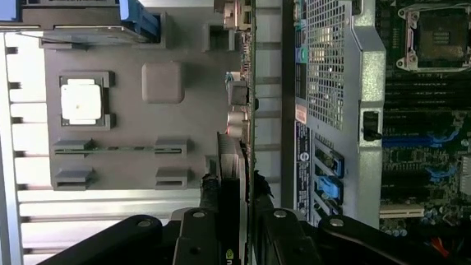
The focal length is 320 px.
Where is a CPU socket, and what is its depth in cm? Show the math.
Position in the image: (442, 30)
Edge pixels: (439, 4), (439, 72)
Span in the image = 72 - 4 = 68 px
Real span ≈ 7.5 cm
Depth = focal length * real span / span in the image = 320 * 7.5 / 68 = 35.3 cm
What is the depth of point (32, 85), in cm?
36.8
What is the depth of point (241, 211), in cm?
13.3
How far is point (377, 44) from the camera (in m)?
0.209
